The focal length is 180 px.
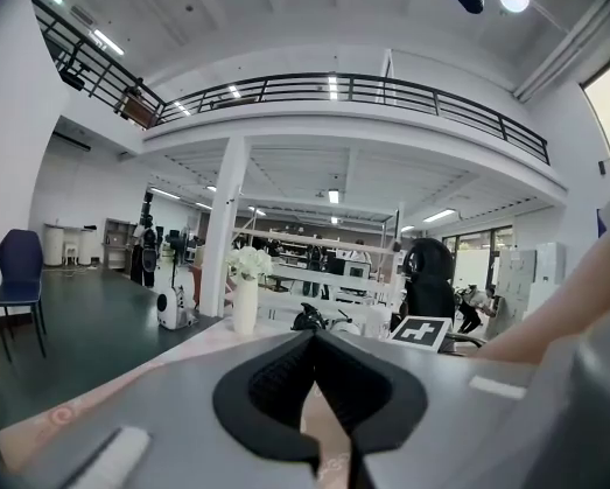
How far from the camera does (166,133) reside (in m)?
2.371

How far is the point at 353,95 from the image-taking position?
2.099 metres

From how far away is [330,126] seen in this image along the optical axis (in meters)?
1.834

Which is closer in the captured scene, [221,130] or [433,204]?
[221,130]

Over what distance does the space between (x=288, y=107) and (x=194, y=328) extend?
9.100ft

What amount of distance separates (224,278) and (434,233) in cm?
727.9

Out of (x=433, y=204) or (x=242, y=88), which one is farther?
(x=433, y=204)

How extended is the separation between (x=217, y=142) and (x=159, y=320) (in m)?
2.394

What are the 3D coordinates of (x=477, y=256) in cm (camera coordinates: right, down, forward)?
(523.5, 34.9, 400.3)

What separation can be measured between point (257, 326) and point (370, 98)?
3.059m

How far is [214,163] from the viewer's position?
11.700ft

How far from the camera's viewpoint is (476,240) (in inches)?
163.06

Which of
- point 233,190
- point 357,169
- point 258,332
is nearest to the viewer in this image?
point 258,332

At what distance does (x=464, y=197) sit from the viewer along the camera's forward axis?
3.006 meters

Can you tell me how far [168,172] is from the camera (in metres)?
4.023

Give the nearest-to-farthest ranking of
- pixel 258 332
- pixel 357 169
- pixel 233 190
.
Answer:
1. pixel 258 332
2. pixel 233 190
3. pixel 357 169

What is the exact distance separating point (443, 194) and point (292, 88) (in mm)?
3405

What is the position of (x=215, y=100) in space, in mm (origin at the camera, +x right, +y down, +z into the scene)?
(-1744, -2730, 2640)

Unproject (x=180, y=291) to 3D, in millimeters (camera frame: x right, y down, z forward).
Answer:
(-1352, 499, 1671)

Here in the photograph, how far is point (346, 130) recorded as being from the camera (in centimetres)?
179.7

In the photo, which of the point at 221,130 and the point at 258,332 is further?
the point at 221,130

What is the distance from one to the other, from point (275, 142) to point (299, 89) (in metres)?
1.155

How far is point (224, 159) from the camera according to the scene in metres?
2.061
